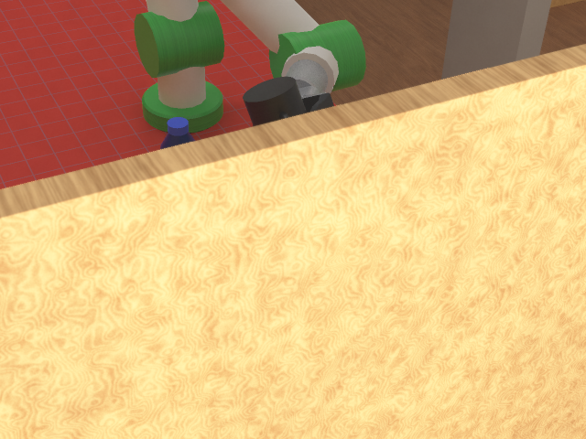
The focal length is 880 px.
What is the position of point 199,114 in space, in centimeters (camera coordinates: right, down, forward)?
(-15.7, -17.6, 147.9)

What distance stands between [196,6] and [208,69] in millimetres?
254

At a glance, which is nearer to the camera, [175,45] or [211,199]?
[211,199]

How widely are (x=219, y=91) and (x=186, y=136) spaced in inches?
11.40

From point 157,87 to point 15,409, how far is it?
1157mm

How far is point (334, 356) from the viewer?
0.539m

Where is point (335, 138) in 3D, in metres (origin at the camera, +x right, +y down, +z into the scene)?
(0.021, -0.040, 0.434)

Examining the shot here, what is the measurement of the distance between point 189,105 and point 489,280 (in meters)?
0.996

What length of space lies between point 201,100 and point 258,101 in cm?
39.2

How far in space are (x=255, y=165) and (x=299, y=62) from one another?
895mm

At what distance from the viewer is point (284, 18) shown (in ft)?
4.372

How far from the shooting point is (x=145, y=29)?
4.640 feet

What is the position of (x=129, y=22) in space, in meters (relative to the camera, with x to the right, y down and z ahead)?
(-0.334, -0.404, 1.814)

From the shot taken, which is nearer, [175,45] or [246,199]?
[246,199]

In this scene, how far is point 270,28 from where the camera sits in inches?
52.74

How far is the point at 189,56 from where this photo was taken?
142.3 cm

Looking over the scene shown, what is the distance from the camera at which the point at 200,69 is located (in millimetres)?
1470

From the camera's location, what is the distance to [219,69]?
1670mm

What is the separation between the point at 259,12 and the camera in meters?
1.336

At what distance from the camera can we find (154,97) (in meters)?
1.517
